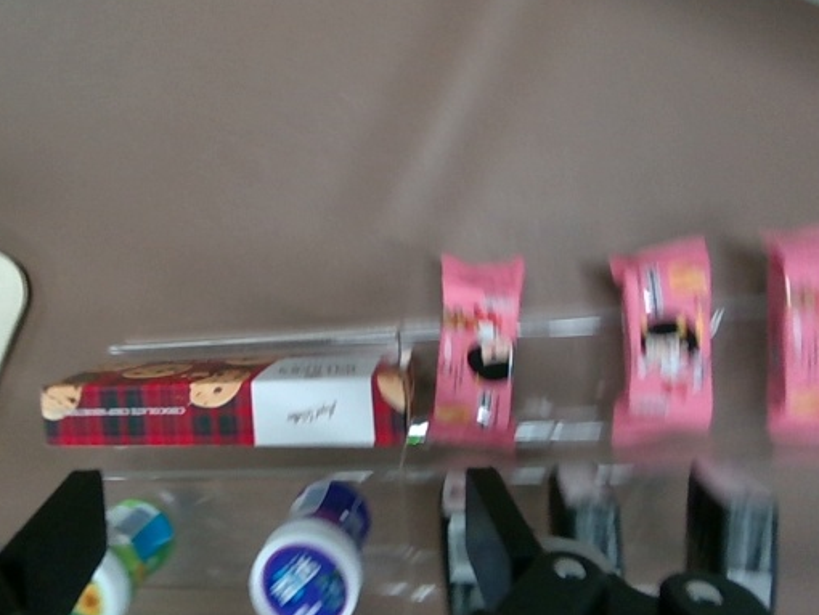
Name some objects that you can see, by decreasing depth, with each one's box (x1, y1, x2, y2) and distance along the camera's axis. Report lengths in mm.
pink snack packet: [427, 255, 525, 448]; 399 mm
pink snack packet: [610, 238, 713, 445]; 379 mm
red plaid cookie box: [40, 355, 411, 446]; 367 mm

